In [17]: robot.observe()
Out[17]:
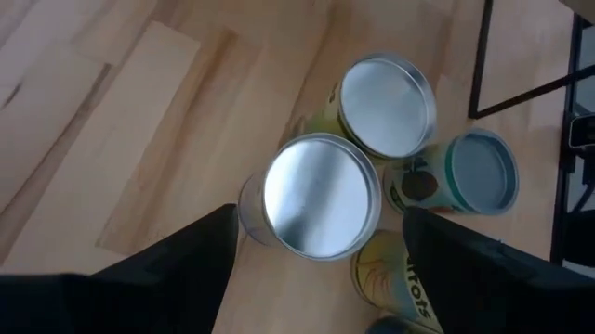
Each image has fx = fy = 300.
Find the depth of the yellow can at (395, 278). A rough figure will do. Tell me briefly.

Somewhere near 21 cm.

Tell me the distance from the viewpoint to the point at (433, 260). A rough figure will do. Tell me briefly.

Maybe 9 cm.

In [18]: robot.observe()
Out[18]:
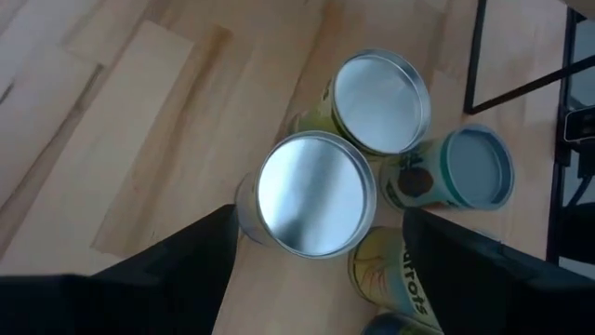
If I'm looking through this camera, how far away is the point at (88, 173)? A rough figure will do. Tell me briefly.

Roughly 21 cm.

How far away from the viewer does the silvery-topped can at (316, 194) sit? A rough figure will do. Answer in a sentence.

It's roughly 16 cm from the lens.

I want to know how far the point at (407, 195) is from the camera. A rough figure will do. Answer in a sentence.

I'd say 26 cm.

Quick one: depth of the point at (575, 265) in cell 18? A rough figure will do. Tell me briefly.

Roughly 34 cm.

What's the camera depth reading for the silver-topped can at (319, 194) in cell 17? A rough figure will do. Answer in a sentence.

I'd estimate 16 cm.

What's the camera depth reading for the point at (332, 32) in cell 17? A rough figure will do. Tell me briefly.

30 cm.

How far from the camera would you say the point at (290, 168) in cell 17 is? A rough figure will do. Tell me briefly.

Close to 16 cm.

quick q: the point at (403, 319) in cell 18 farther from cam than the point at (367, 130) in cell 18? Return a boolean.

true

